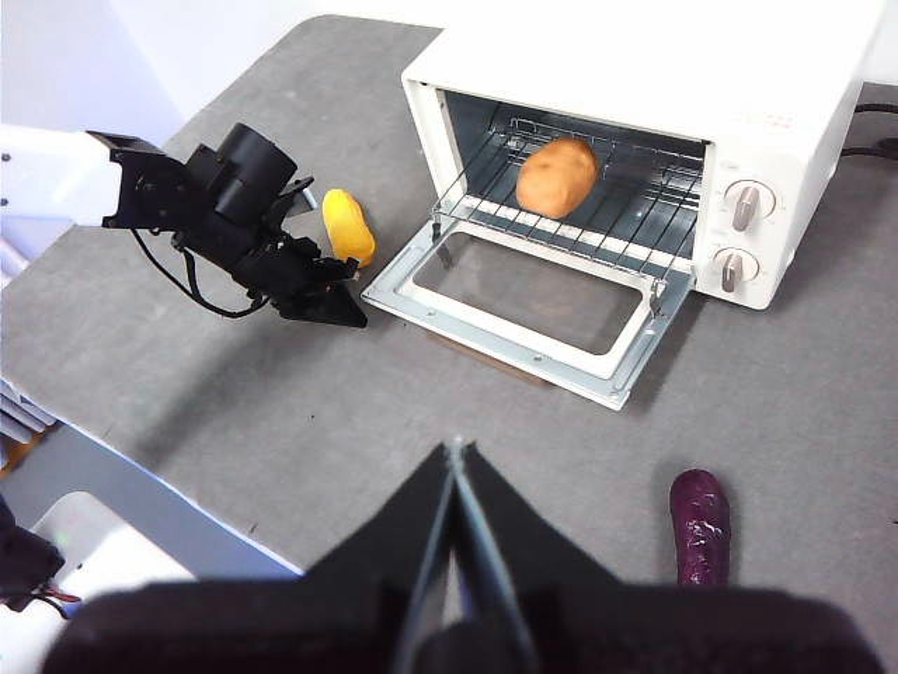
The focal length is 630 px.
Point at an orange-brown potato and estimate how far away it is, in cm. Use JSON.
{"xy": [556, 176], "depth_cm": 58.0}
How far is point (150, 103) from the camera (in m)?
1.516
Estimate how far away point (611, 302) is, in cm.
64.6
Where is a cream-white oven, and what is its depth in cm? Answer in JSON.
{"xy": [786, 127], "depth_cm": 45.8}
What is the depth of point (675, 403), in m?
0.569
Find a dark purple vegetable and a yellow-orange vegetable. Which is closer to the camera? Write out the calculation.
Dark purple vegetable: pixel (699, 524), depth ~ 46.4 cm
Yellow-orange vegetable: pixel (347, 225), depth ~ 73.5 cm
Compare the depths: 46.4 < 73.5
Closer to the camera: dark purple vegetable
